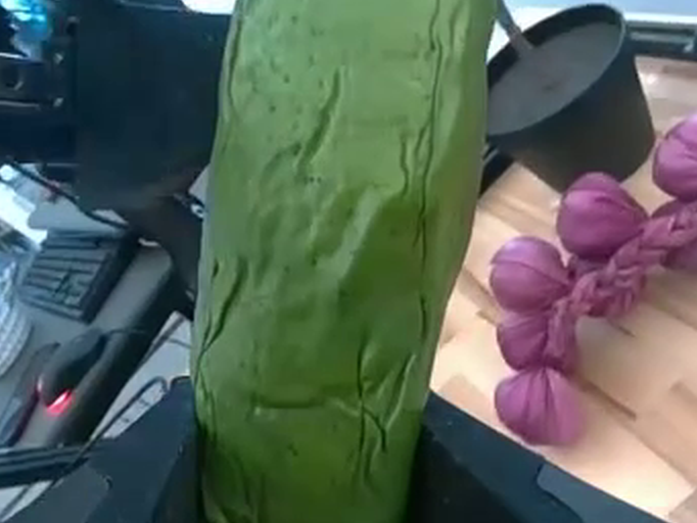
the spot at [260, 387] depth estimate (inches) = 3.4
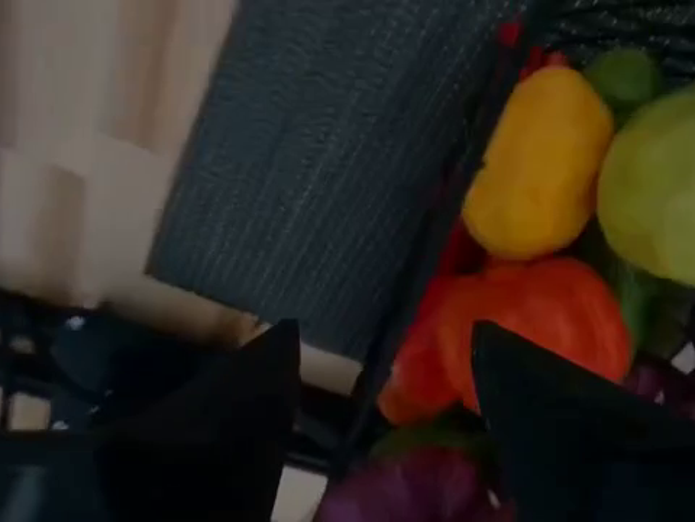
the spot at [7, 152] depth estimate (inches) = 10.1
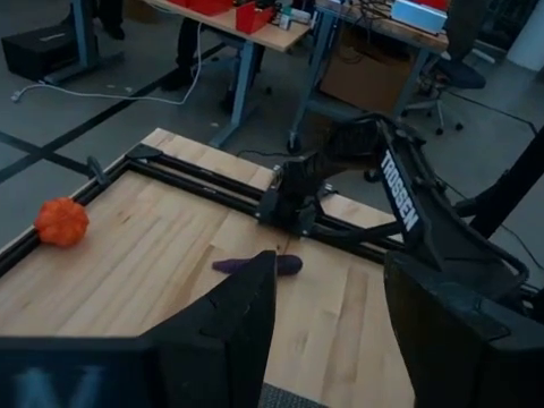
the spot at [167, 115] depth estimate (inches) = 107.2
